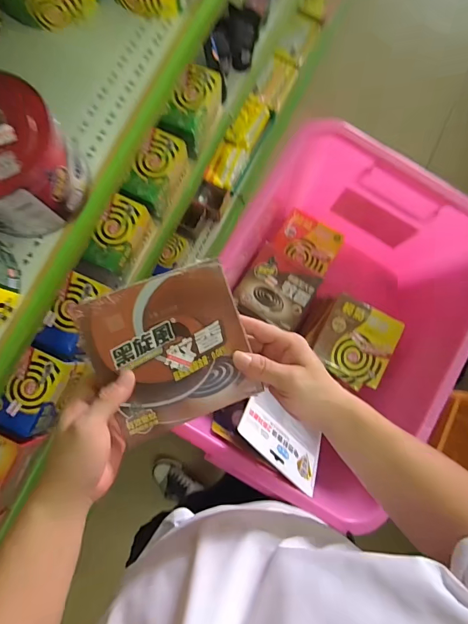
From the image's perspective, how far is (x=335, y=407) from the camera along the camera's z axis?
0.34 meters

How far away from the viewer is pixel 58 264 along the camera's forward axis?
1.510 ft

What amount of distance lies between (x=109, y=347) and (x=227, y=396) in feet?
0.39

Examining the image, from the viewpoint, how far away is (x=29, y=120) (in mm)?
357

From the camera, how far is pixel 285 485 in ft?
1.71

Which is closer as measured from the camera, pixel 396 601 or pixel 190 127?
pixel 396 601

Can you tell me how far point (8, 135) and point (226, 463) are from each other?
0.47 meters

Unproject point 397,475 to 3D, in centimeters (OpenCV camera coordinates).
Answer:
(16.0, 15.9, 36.0)

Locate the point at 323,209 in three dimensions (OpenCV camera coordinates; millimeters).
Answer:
(200, -227, 814)

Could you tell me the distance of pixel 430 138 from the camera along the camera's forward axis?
1440 mm

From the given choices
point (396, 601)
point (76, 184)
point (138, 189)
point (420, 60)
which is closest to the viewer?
point (396, 601)

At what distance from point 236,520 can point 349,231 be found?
0.65 meters

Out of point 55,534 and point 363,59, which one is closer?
point 55,534

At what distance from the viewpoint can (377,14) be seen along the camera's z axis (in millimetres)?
1665

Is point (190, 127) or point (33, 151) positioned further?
point (190, 127)

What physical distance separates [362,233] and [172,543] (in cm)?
68.3

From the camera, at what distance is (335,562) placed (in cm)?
28.6

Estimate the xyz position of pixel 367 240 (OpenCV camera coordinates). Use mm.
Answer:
(295, -159, 813)

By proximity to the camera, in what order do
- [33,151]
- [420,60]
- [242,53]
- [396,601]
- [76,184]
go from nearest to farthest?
[396,601], [33,151], [76,184], [242,53], [420,60]

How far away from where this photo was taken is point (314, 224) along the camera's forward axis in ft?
2.69

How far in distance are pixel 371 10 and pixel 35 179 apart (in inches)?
78.54

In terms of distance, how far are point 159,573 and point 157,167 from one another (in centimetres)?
61.2

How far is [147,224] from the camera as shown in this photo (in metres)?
0.73
